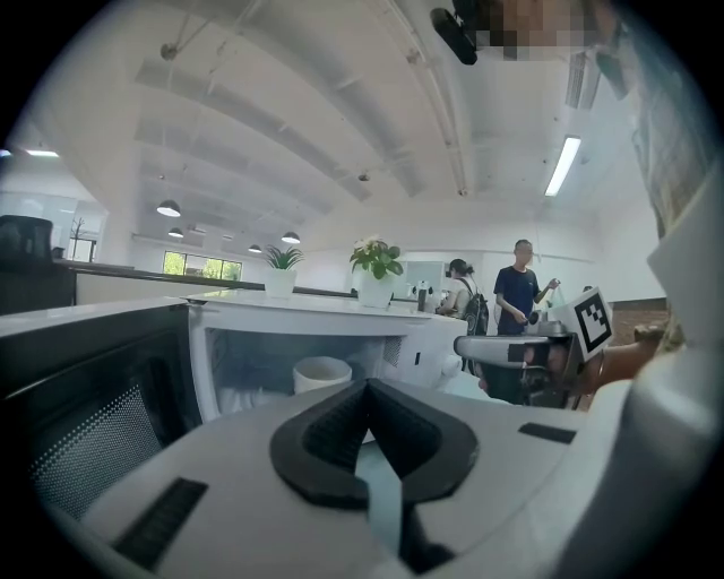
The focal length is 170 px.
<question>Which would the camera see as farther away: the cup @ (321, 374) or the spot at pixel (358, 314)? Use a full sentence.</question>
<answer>Of the cup @ (321, 374) and the spot at pixel (358, 314), the one with the larger depth is the cup @ (321, 374).</answer>
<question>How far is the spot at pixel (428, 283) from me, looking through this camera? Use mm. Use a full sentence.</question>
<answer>The spot at pixel (428, 283) has a depth from the camera of 3745 mm.</answer>
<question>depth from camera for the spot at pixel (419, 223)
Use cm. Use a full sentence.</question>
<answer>From the viewpoint of this photo, the spot at pixel (419, 223) is 368 cm away.</answer>
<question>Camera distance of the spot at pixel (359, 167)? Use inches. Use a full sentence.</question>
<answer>In camera coordinates, the spot at pixel (359, 167) has a depth of 120 in.</answer>
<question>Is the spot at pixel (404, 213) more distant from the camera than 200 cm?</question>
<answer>yes</answer>
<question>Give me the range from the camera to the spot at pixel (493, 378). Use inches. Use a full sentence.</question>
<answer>The spot at pixel (493, 378) lies at roughly 6 in from the camera.</answer>
